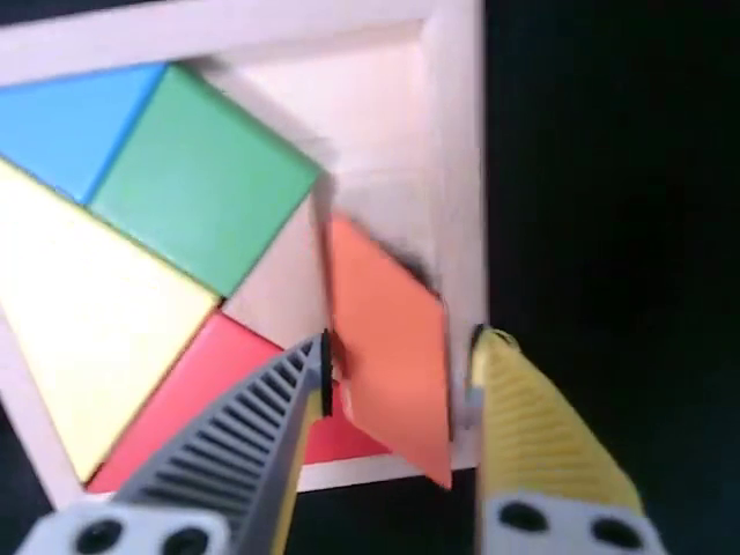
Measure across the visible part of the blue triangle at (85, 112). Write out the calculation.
Actual size ≈ 2.0 cm
Edges: (35, 83), (125, 136)
Size in the image = √((125 - 35)² + (136 - 83)²) = 104 px
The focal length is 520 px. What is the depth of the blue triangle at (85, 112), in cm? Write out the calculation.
Distance from the camera = focal length · actual size / size in the image = 520 · 2.0 / 104 = 10.0 cm
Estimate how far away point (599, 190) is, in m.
0.121
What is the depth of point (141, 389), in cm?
13.0
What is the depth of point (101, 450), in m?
0.137
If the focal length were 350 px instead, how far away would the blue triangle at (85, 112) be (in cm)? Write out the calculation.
Distance from the camera = focal length · actual size / size in the image = 350 · 2.0 / 104 = 6.7 cm
